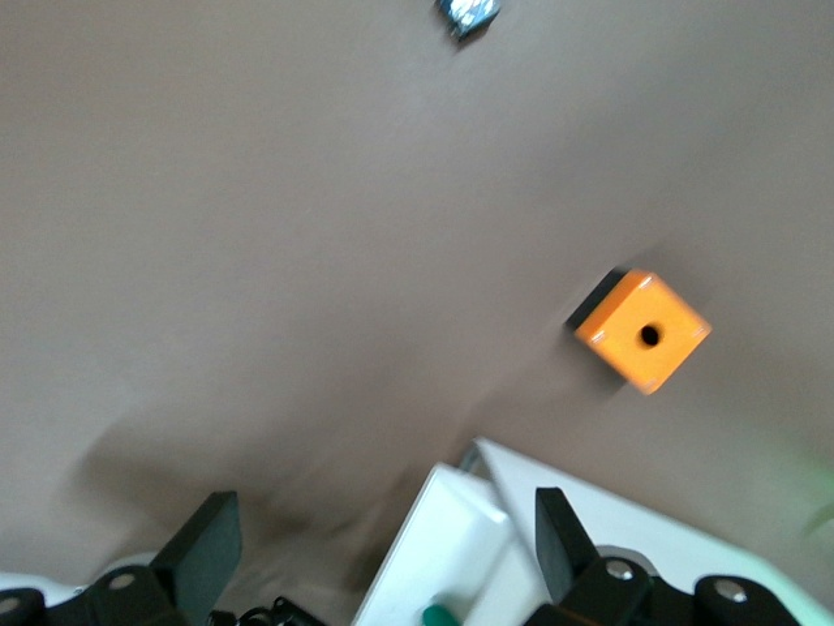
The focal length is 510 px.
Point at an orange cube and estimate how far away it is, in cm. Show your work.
Pixel: (632, 320)
Endpoints: (596, 288), (681, 364)
Apparent span = sqrt((681 - 596)^2 + (364 - 288)^2) = 114 px
Physical span ≈ 9.9 cm
Distance = focal length * physical span / apparent span = 510 * 9.9 / 114 = 44.3 cm
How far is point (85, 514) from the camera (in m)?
0.48
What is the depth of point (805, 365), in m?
0.51
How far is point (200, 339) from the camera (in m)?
0.45
